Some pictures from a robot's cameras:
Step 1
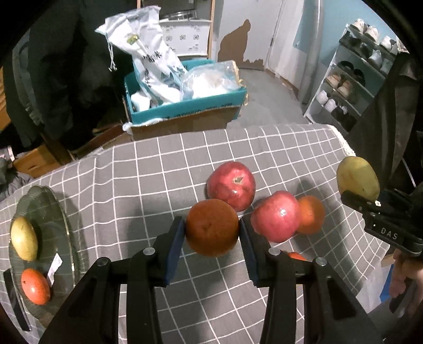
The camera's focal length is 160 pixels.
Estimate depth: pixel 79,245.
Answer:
Roughly 16.4 centimeters from the viewpoint.
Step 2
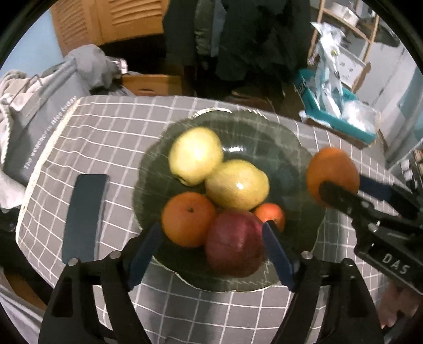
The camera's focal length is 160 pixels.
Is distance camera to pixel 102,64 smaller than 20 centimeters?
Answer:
no
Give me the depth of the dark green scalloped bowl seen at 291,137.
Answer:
Its depth is about 21.5 centimeters.
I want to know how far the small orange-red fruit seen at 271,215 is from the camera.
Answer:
About 17.8 centimeters from the camera.
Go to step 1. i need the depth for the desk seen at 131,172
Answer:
About 23.3 centimeters.
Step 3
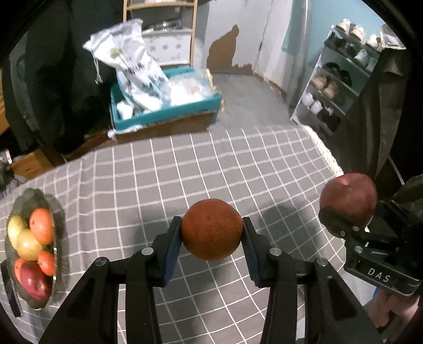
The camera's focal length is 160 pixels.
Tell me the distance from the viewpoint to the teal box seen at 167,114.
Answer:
Somewhere near 43.3 centimeters.
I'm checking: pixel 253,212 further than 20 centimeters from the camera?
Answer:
yes
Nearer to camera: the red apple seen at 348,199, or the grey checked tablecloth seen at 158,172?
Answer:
The red apple is the nearer one.
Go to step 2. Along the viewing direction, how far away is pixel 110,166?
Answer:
Looks like 24.2 centimeters.
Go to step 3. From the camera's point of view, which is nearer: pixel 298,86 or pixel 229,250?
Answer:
That would be pixel 229,250.
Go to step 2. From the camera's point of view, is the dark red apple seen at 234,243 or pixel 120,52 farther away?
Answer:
Pixel 120,52 is more distant.
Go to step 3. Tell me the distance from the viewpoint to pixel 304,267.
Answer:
Estimated at 6.3 centimeters.
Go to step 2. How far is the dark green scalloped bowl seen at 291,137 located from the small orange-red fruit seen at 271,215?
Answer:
Close to 11.9 centimeters.
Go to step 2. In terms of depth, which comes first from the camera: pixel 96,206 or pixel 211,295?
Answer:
Pixel 211,295 is closer.
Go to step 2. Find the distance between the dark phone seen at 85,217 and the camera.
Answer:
Its depth is about 19.0 centimeters.
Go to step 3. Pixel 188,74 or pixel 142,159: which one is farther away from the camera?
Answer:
pixel 188,74
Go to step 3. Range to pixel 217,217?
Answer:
The camera is 9.9 centimeters from pixel 217,217.
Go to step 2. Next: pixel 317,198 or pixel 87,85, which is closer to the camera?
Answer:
It's pixel 317,198.
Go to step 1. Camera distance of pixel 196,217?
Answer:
The camera is 11.1 centimeters from pixel 196,217.
